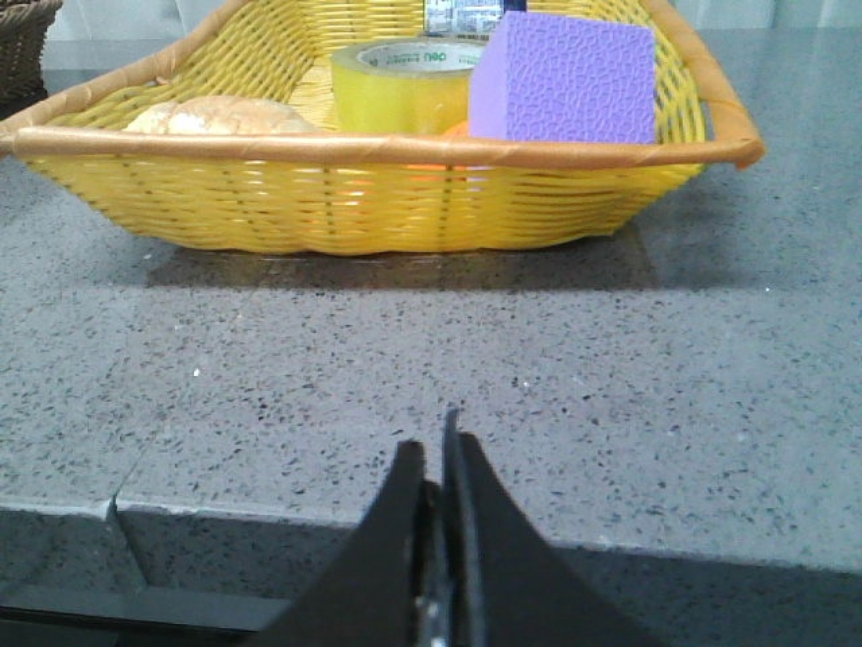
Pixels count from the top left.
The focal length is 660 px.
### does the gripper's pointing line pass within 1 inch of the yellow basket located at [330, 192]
No.

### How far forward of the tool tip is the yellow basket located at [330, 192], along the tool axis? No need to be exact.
16 centimeters.

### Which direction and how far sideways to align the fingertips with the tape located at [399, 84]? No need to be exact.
2 centimeters left.

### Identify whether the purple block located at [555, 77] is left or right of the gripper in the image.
Right.

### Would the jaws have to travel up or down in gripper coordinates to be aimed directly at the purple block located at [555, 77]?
Up.

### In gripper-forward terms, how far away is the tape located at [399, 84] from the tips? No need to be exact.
25 centimeters.

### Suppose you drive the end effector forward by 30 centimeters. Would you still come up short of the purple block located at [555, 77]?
No.

